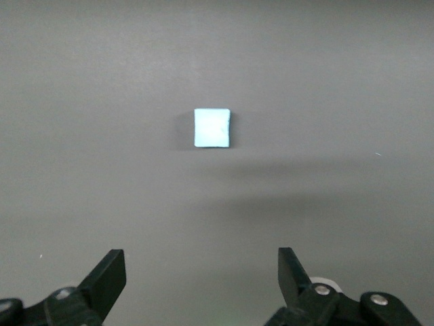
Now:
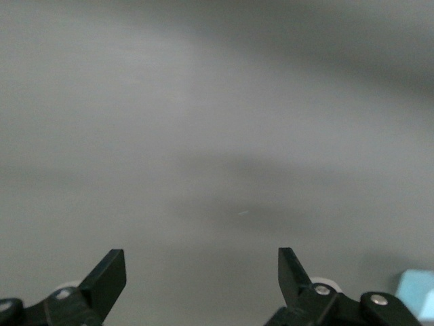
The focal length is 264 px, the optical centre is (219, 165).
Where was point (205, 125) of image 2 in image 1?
[333, 80]
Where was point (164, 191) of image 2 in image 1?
[304, 149]
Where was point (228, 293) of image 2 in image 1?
[373, 235]
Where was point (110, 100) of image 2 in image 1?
[247, 76]
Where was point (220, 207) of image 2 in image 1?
[355, 153]
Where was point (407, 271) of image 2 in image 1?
out of view
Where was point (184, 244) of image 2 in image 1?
[327, 194]
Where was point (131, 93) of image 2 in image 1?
[265, 65]
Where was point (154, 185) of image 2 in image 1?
[294, 144]
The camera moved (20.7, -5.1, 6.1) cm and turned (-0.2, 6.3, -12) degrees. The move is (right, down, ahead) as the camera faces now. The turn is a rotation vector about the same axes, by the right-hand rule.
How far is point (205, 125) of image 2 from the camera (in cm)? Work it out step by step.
Same point in image 1: (333, 80)
Lens distortion: small
With the camera's turn undone = (333, 80) rotated by (0.2, -6.3, 12) degrees = (315, 104)
Parallax in x = 315 - 205 = 110 px
Pixels from centre = 315 - 219 = 96 px
Depth = (focal length * move right - pixels from centre * move ahead) / parallax = (264 * 20.7 - 96 * 6.1) / 110 = (5464.8 - 585.6) / 110 = 4879.2 / 110 = 44.4 cm
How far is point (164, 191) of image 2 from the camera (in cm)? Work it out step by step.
Same point in image 1: (304, 149)
Lens distortion: small
With the camera's turn undone = (304, 149) rotated by (0.2, -6.3, 12) degrees = (275, 163)
Parallax in x = 275 - 164 = 111 px
Pixels from centre = 275 - 219 = 56 px
Depth = (focal length * move right - pixels from centre * move ahead) / parallax = (264 * 20.7 - 56 * 6.1) / 111 = (5464.8 - 341.6) / 111 = 5123.2 / 111 = 46.2 cm
